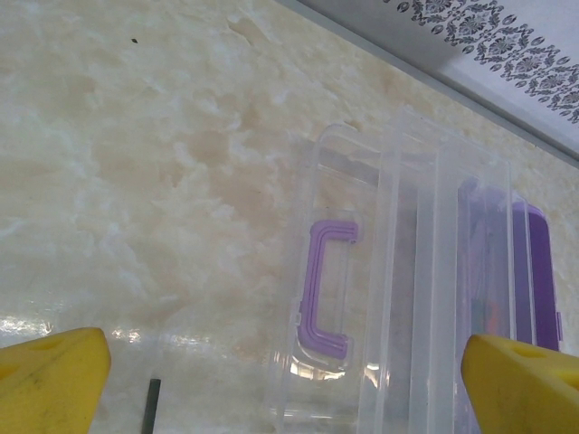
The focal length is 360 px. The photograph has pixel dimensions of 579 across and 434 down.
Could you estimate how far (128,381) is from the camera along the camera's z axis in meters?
0.254

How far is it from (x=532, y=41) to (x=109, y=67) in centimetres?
50.4

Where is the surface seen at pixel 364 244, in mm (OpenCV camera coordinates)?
(85, 26, 378)

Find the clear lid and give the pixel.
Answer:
[407, 271]

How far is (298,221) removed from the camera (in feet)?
1.140

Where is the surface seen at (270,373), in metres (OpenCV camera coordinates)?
(-0.011, 0.132, 0.303)

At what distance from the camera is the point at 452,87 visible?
1.780 ft

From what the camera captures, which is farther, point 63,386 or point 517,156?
point 517,156

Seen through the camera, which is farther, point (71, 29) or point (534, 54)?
point (534, 54)

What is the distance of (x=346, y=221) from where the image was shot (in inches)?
14.64

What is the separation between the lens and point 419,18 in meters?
0.441

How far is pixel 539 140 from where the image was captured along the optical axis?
0.615m

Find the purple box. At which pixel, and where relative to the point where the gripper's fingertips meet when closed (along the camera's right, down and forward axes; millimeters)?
[540,262], offset (300, 16, 318)

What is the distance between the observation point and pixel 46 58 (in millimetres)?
275

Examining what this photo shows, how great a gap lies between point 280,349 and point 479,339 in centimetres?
24.4

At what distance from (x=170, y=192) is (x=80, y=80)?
0.113 meters

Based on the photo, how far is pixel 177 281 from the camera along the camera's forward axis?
285mm

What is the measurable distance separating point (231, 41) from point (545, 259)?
1.398ft

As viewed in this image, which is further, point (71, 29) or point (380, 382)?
point (380, 382)
